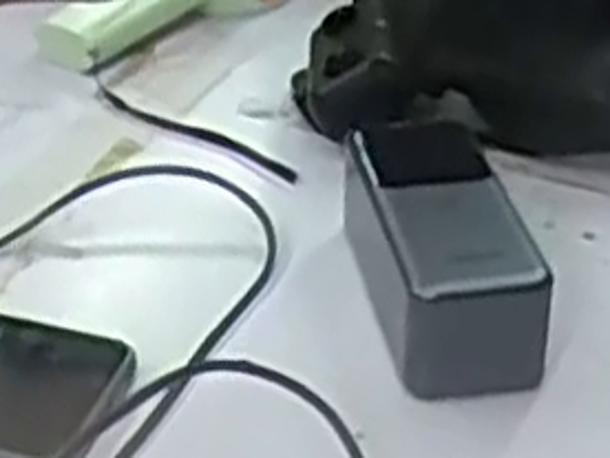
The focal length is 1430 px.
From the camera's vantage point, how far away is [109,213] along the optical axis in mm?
642

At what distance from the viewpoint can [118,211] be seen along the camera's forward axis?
641 mm

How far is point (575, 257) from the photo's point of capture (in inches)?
24.31

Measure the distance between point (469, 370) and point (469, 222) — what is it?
56mm

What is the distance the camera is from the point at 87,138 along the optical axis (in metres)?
0.71

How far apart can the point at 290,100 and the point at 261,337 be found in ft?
0.57

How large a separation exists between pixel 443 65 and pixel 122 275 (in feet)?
0.59

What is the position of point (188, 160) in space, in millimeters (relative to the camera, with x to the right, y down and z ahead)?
(-55, -32, 677)

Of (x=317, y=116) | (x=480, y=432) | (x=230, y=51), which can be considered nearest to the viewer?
(x=480, y=432)

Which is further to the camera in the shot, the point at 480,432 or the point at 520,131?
the point at 520,131

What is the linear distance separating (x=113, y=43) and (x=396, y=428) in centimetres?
32.4

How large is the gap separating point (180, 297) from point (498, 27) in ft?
0.91

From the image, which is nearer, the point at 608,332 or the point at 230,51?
the point at 608,332

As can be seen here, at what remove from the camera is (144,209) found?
0.64 metres

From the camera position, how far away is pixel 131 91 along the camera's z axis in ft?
2.42

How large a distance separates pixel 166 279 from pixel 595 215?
0.19 meters

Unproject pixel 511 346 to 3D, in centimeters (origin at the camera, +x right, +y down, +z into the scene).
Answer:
(7.4, 4.2, 53.0)

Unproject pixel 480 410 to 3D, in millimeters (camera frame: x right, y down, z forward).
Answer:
(64, 67, 539)

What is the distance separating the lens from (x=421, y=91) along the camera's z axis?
696 mm

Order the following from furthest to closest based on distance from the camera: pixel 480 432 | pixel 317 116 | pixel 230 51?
pixel 230 51 → pixel 317 116 → pixel 480 432

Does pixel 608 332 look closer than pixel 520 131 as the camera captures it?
Yes

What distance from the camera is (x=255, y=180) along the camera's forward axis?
26.09 inches

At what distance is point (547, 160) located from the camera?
2.269 ft
